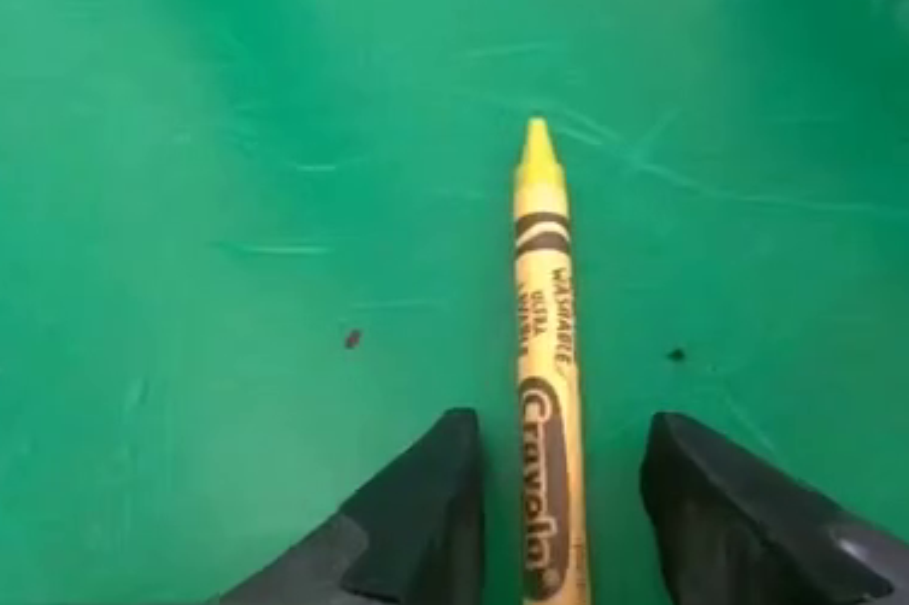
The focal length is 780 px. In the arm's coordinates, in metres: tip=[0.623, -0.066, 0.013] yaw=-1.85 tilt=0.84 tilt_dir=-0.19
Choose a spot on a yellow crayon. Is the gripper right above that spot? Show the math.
Yellow crayon: pixel (541, 357)
Where the gripper would land: (568, 452)
Error right in the image ~ -0.003 m
Error up in the image ~ 0.010 m
Image right, in the arm's axes = (cos(yaw), sin(yaw)) = (cos(-1.85), sin(-1.85)) = (-0.276, -0.961)
Image up, in the arm's axes = (-sin(yaw), cos(yaw)) = (0.961, -0.276)
Move = error right * image right + error up * image up = -0.003 * (-0.276, -0.961) + 0.010 * (0.961, -0.276) = (0.010, 0.000) m
Goal = tip + move = (0.623, -0.066) + (0.010, 0.000) = (0.633, -0.066) m
Distance to move = sqrt(0.010**2 + 0.000**2) = 0.010 m
Lined up (within 0.02 m)? 0.010 < 0.02, so yes
